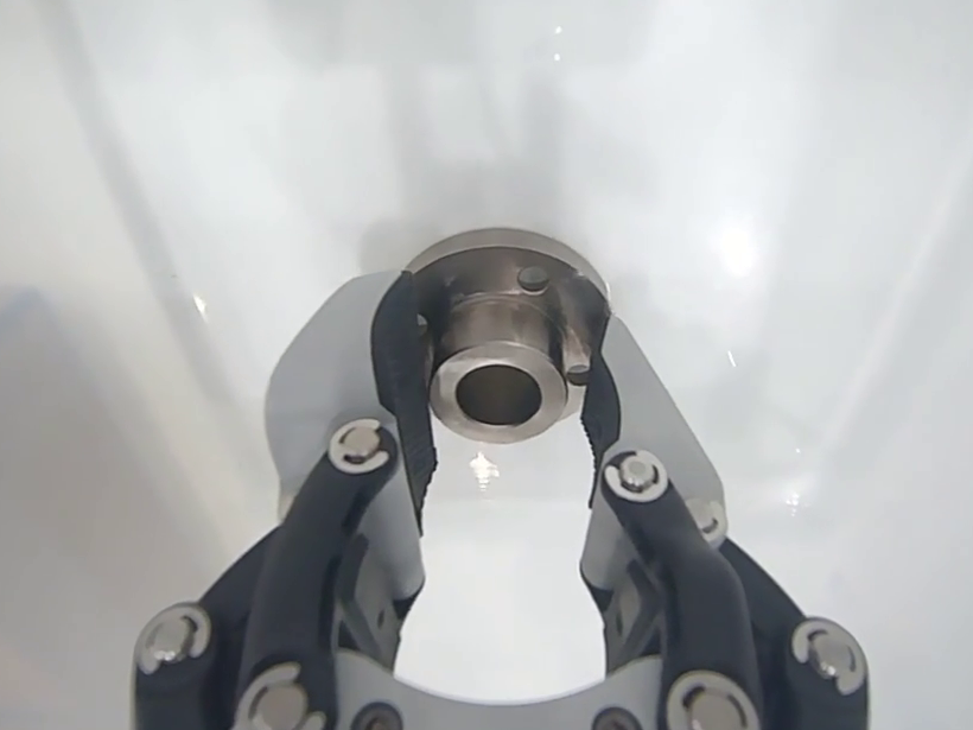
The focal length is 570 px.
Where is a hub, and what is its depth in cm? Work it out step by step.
Location: (497, 388)
Edge pixels: (499, 229), (532, 435)
Span in pixels = √((532 − 499)² + (435 − 229)²) = 209 px
Physical span ≈ 4.6 cm
Depth = focal length × physical span / span in pixels = 570 × 4.6 / 209 = 12.5 cm
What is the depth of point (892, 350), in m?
0.139
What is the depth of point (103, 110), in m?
0.110
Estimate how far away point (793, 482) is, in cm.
16.9
